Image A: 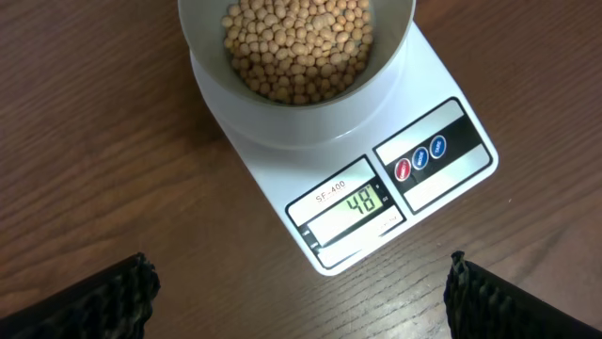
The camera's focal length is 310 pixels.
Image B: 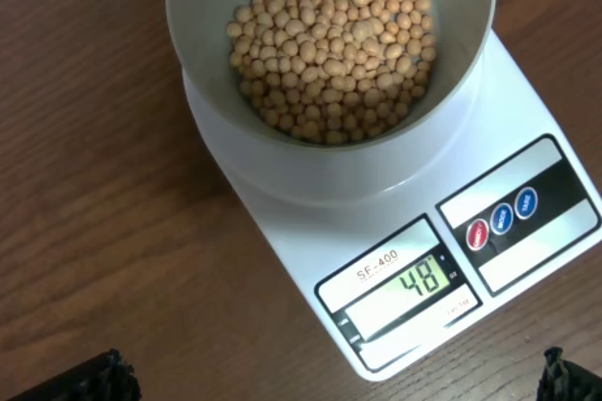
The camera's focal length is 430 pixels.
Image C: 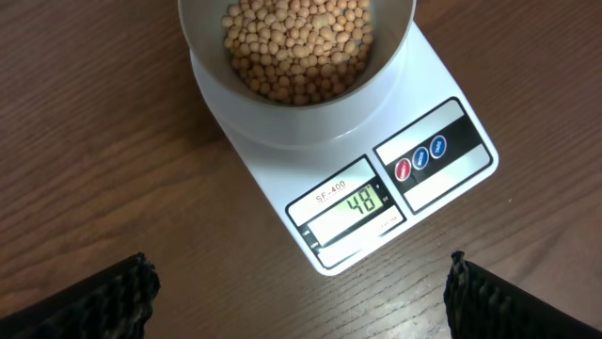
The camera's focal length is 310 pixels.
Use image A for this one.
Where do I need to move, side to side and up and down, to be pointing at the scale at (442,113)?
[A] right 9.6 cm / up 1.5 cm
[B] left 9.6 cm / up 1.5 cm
A
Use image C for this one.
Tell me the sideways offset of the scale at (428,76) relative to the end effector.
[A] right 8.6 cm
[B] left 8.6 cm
A
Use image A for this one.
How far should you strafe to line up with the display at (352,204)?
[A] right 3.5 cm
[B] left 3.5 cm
A
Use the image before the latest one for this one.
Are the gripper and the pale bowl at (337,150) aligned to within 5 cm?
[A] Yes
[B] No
A
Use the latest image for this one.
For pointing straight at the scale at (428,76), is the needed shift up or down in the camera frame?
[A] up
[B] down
A
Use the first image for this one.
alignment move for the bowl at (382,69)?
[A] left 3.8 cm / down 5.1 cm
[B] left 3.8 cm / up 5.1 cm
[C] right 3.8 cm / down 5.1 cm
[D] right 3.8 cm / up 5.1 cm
D
